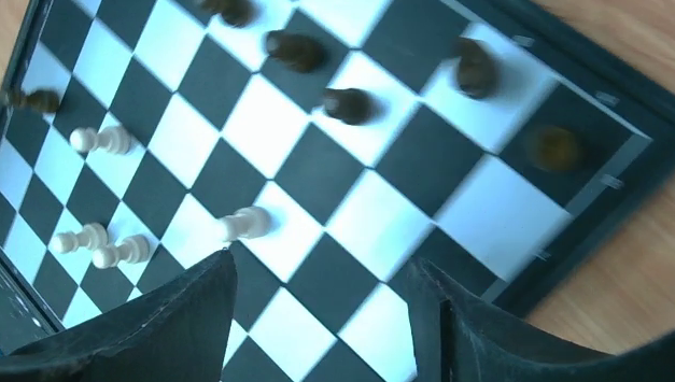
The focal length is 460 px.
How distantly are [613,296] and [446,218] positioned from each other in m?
0.07

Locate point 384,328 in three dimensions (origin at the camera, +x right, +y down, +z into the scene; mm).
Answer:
(21, 61, 203)

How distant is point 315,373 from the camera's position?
0.722 feet

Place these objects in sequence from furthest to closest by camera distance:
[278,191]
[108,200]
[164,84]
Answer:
[108,200], [164,84], [278,191]

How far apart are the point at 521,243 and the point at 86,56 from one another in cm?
24.9

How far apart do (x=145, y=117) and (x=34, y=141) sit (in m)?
0.10

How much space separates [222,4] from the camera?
0.20 metres

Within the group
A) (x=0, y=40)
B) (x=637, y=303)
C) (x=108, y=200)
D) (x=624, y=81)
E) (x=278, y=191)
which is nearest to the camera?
(x=624, y=81)

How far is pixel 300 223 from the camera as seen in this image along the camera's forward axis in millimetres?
215

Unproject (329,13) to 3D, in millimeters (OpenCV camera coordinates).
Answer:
(-3, -76, 199)

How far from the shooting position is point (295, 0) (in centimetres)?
20.6

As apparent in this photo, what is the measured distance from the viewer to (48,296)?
0.987 ft

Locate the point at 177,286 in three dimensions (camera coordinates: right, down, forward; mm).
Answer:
(-38, 23, 110)

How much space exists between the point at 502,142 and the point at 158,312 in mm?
136

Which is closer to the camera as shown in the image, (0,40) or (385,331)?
(385,331)

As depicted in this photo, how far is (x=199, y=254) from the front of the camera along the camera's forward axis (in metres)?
0.24

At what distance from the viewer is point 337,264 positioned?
0.21 m

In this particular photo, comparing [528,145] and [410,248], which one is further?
[410,248]

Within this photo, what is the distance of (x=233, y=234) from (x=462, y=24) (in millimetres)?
132

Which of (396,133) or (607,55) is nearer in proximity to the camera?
(607,55)

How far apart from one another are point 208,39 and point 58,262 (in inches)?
7.03

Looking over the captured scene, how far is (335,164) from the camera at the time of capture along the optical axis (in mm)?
205

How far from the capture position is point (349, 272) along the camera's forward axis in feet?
0.68
